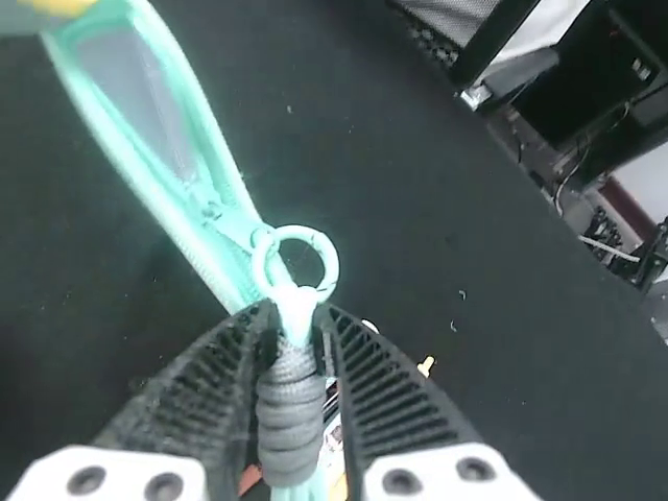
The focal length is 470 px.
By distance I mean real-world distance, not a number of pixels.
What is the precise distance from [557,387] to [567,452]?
5.0 cm

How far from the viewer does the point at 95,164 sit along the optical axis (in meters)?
0.33

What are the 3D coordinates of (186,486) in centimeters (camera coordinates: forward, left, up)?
(6.9, 2.1, -3.6)

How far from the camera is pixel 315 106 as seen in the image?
1.382 ft

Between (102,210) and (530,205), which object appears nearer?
(102,210)

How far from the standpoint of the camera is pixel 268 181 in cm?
37.5

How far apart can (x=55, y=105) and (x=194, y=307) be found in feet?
0.57

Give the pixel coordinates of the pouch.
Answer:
(135, 93)

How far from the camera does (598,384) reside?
1.369 ft

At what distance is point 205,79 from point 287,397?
330 mm

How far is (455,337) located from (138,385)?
0.781 ft

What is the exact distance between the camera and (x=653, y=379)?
443 millimetres

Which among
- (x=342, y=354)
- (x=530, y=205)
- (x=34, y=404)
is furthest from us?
(x=530, y=205)

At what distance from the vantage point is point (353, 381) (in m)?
0.10

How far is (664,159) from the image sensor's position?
145.9 centimetres

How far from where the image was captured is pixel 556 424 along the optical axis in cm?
38.7

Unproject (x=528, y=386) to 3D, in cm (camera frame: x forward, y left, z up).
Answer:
(39.1, -16.5, -11.8)

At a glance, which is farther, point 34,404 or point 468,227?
point 468,227
